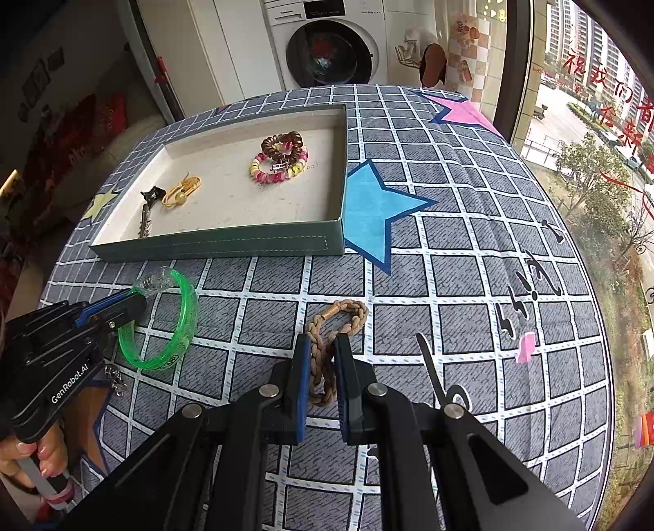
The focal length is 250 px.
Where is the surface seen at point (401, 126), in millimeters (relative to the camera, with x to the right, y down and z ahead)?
(106, -199, 271)

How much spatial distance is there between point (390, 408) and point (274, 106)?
47.1 centimetres

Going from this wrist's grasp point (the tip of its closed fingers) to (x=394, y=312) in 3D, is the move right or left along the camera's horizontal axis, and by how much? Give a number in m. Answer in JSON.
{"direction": "right", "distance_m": 0.046}

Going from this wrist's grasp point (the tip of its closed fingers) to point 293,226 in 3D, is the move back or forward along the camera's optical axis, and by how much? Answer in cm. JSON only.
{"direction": "forward", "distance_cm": 2.7}

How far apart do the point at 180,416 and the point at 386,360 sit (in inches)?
4.41

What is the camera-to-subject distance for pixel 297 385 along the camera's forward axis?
0.256ft

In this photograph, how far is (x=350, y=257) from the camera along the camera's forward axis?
0.177 meters

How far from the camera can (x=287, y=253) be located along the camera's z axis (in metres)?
0.182

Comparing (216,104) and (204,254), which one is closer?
(204,254)

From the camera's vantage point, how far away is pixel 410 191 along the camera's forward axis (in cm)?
20.5

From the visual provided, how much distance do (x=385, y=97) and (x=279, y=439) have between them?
0.467 m

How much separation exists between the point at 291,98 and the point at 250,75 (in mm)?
1137

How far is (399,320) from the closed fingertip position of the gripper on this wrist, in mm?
53

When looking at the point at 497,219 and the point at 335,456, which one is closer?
the point at 335,456

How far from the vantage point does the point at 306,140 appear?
0.270 meters

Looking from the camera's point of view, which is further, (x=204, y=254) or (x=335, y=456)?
(x=204, y=254)

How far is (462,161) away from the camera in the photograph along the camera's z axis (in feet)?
0.730

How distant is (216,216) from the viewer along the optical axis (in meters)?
0.219

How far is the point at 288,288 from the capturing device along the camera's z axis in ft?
0.563

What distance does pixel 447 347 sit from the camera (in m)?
0.134

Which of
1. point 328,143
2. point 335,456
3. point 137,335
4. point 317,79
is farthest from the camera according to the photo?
point 317,79

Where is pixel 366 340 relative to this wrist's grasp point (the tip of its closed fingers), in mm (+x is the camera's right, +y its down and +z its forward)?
(27, 0, 16)

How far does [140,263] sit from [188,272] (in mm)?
76

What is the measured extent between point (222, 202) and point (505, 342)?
26.8 centimetres

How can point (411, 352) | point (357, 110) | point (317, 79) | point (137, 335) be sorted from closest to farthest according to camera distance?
1. point (411, 352)
2. point (137, 335)
3. point (357, 110)
4. point (317, 79)

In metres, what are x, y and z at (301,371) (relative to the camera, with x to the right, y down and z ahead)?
(-0.006, 0.033, 0.086)

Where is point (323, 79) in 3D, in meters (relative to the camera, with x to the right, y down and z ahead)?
(0.017, -1.050, 1.021)
